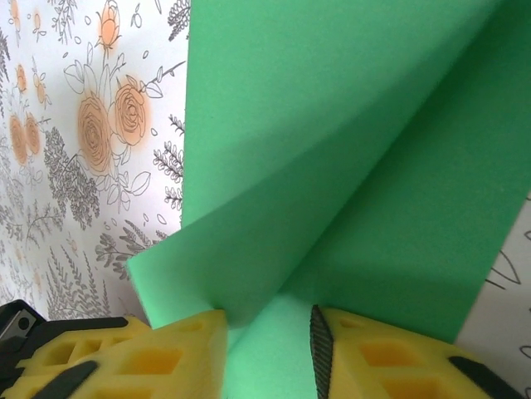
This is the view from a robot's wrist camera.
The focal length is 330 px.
Is the floral cloth located at (x=93, y=71) positioned on the left of my jaws? True or false?
Answer: True
Does moving the gripper forward 20 cm result in the fingertips stopping short of the floral cloth located at (x=93, y=71)? True or false?
Answer: False
